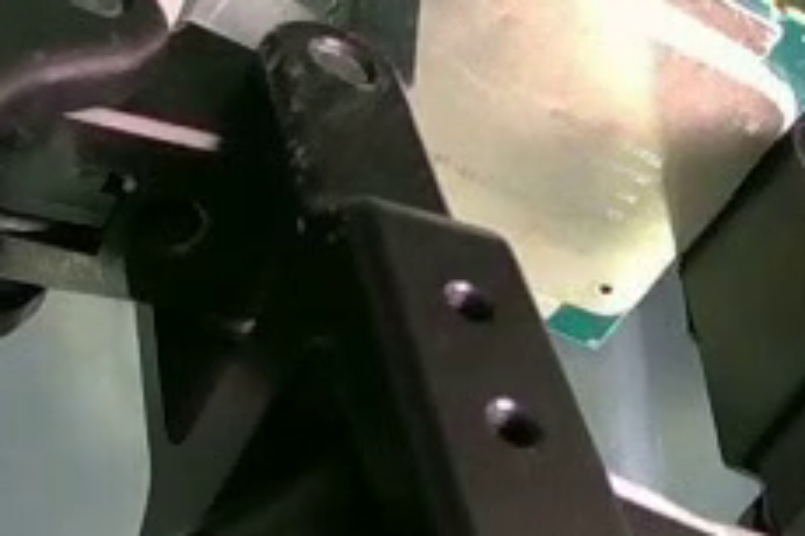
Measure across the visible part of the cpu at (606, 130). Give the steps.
Real size ≈ 3.8 cm
Opposite edges: (417, 22), (727, 200)
Apparent size = √((727 − 417)² + (200 − 22)²) = 357 px
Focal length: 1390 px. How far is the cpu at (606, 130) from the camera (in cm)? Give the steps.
Distance = focal length × real size ÷ apparent size = 1390 × 3.8 ÷ 357 = 14.8 cm
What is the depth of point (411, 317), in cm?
8.5
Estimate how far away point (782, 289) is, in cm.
13.6
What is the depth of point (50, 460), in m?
0.246
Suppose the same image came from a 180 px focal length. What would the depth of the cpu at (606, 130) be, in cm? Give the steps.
Distance = focal length × real size ÷ apparent size = 180 × 3.8 ÷ 357 = 1.9 cm
